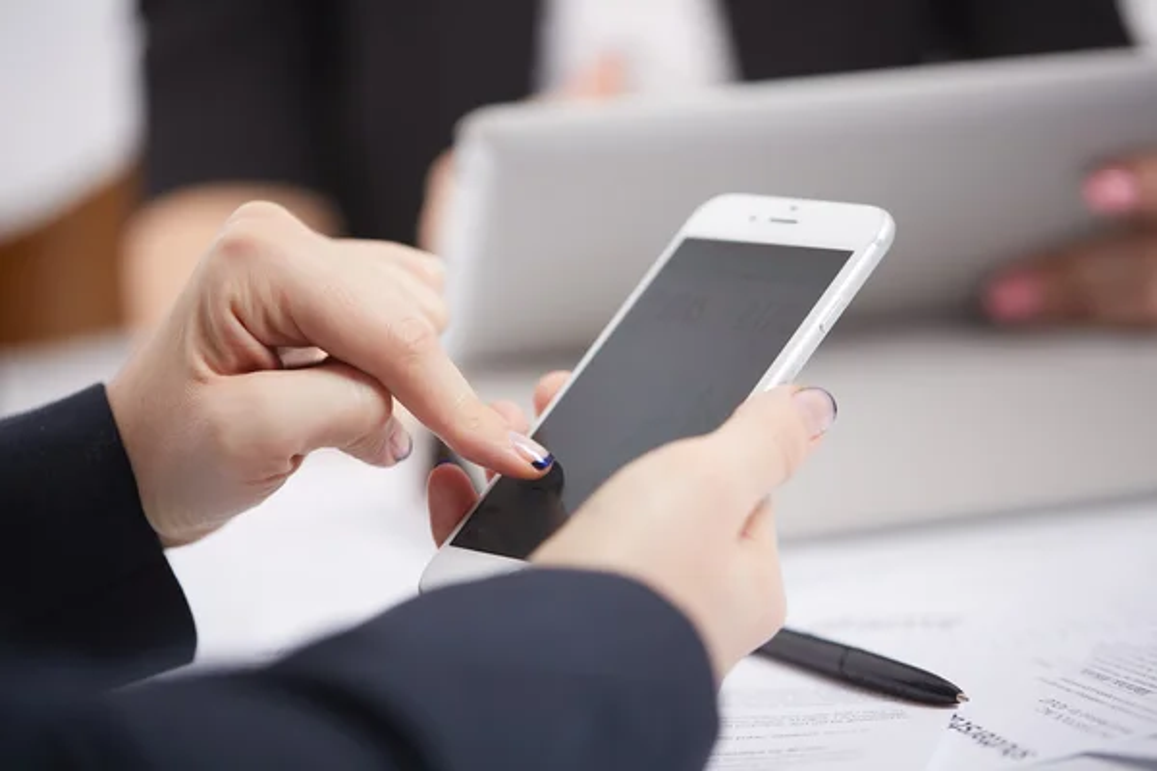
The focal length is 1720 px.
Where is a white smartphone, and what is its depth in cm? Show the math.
Position in the image: (679, 357)
Edge pixels: (425, 588), (872, 207)
Size in the image = sqrt((872 - 425)^2 + (588 - 207)^2) = 587 px
Physical size ≈ 14.5 cm
Distance from the camera = focal length * physical size / size in the image = 1720 * 14.5 / 587 = 42.5 cm
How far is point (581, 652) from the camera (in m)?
0.30
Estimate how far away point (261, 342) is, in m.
0.41
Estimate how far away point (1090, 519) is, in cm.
49.5
